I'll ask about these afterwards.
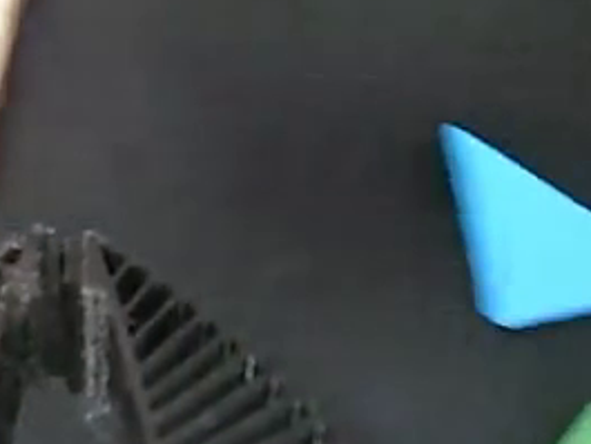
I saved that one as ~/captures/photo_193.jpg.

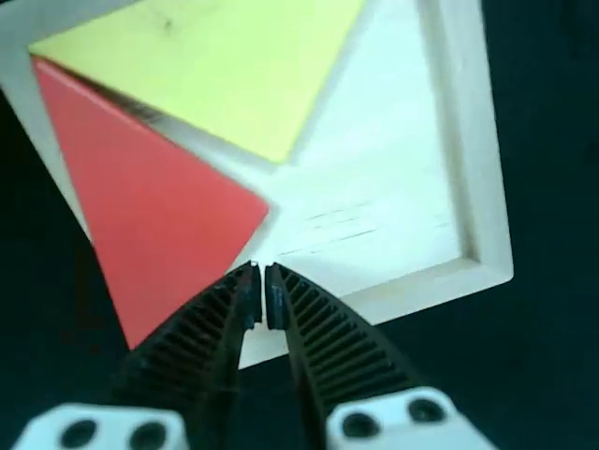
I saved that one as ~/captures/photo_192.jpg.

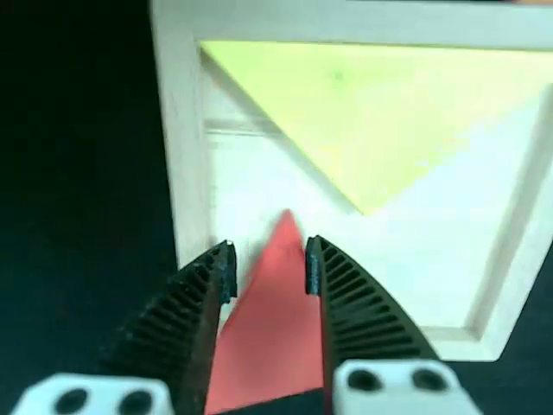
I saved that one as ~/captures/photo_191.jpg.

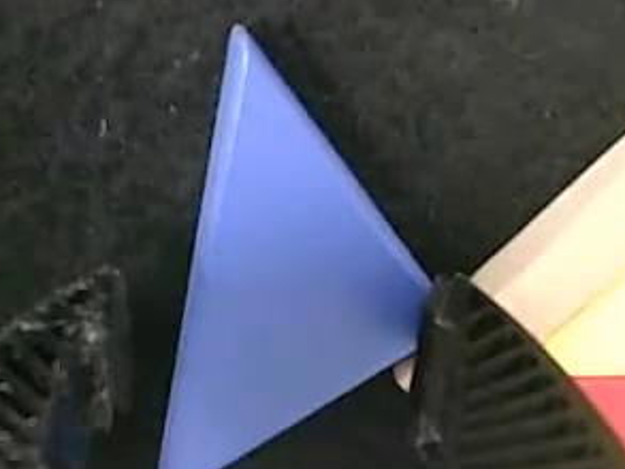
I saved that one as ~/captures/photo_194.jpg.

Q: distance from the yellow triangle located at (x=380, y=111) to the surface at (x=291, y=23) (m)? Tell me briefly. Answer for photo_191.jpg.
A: Roughly 0.038 meters.
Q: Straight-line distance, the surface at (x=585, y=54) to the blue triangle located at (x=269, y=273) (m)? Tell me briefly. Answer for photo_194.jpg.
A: It comes to 0.047 meters.
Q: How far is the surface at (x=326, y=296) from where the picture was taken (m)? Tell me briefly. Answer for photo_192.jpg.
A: The surface at (x=326, y=296) sits about 0.111 meters away.
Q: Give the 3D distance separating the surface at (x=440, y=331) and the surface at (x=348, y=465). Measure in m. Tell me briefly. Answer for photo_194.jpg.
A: About 0.040 meters apart.
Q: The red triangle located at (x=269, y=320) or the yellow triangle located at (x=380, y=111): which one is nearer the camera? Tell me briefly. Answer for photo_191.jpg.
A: Going with the yellow triangle.
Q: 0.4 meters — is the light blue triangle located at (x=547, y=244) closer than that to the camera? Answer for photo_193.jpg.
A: yes
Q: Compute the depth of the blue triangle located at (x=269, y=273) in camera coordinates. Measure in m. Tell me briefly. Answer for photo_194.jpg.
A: Somewhere near 0.124 meters.
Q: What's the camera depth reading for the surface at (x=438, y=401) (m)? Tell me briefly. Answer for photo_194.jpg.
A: About 0.110 meters from the camera.
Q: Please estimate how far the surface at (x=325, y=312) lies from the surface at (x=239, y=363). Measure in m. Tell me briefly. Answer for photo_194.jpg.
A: approx 0.013 meters
